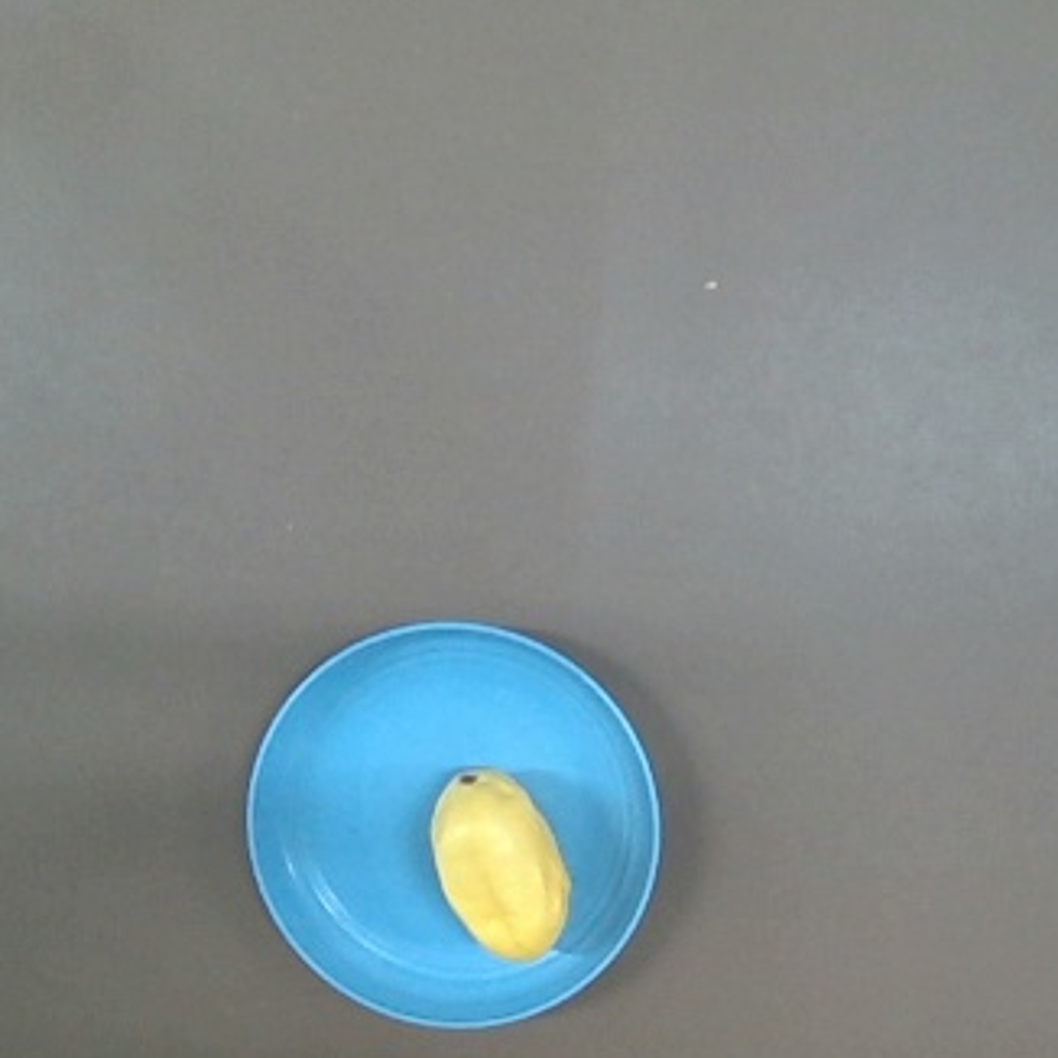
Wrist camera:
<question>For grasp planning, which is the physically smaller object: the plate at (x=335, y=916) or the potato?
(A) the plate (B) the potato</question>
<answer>(B) the potato</answer>
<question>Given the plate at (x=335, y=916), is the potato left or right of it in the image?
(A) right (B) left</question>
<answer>(A) right</answer>
